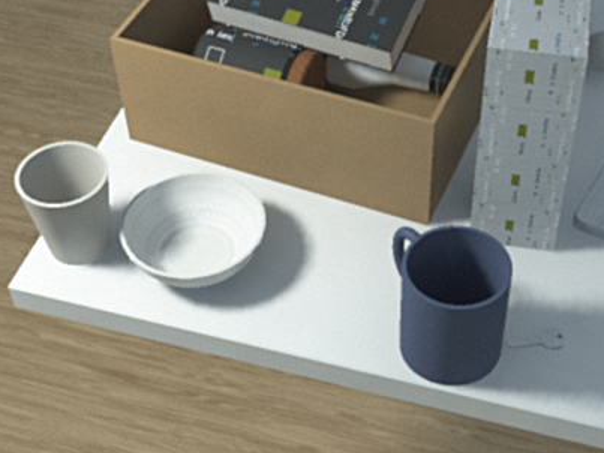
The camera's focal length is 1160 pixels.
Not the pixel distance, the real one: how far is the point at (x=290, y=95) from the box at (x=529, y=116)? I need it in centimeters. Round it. Roughly 21 centimeters
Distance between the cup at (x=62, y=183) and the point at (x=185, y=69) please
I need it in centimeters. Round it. Roughly 14 centimeters
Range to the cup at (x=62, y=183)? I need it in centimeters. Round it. Roughly 100 centimeters
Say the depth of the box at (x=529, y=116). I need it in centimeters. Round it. Roughly 89 centimeters
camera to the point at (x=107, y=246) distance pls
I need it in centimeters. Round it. Roughly 101 centimeters
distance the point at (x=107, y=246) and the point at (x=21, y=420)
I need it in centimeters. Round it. Roughly 91 centimeters
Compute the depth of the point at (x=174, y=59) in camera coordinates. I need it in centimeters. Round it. Roughly 100 centimeters
